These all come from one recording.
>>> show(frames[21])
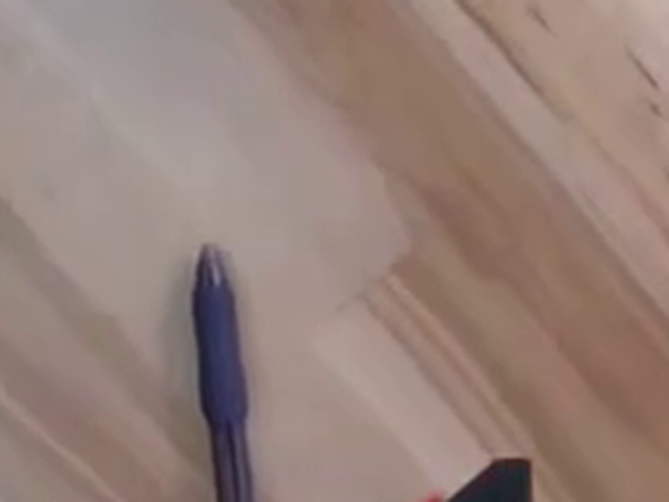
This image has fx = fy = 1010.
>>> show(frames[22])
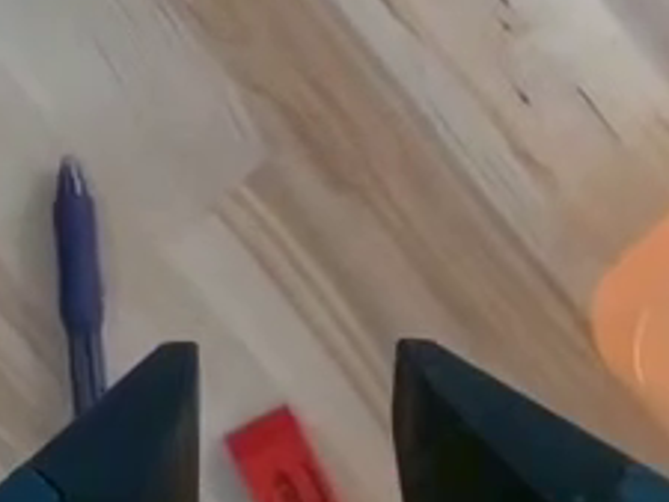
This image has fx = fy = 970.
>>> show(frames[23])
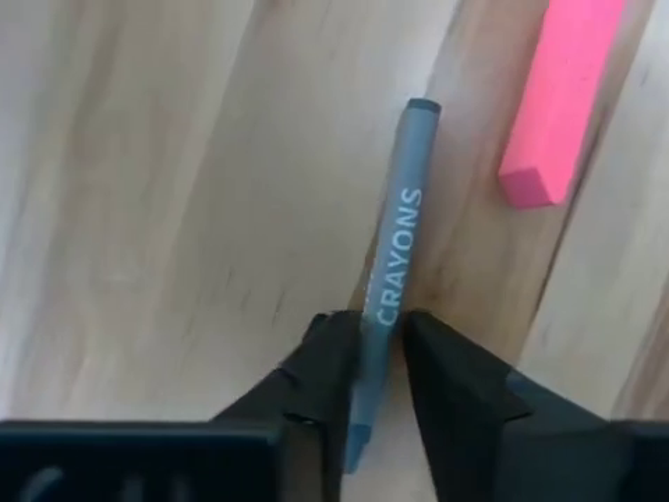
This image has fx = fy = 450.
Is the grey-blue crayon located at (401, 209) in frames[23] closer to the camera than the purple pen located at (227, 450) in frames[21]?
yes
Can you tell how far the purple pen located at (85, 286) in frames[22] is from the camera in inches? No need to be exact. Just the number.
10
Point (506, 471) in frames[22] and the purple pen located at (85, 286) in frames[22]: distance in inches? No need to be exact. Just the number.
7
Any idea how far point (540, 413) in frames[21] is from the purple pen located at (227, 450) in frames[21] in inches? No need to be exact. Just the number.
3
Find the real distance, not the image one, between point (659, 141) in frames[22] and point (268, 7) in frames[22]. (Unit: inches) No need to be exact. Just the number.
4
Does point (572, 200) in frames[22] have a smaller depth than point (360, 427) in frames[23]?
no
